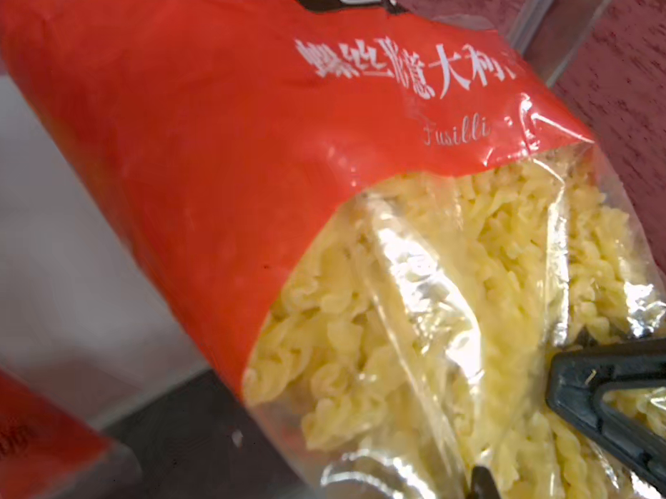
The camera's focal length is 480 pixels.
What's the z-distance of the point at 102,347 from the camera? The depth is 232 mm.
Quick one: depth of the point at 438,390? 94 mm, roughly.
How far away does the point at 514,130 sit from the point where this was shot? Approximately 129 mm.
Which one is closer to the lens, the point at 454,378 or the point at 124,365, in this image? The point at 454,378 is closer.
what is distance between the point at 454,378 and the point at 438,390 Roughly 5 mm.
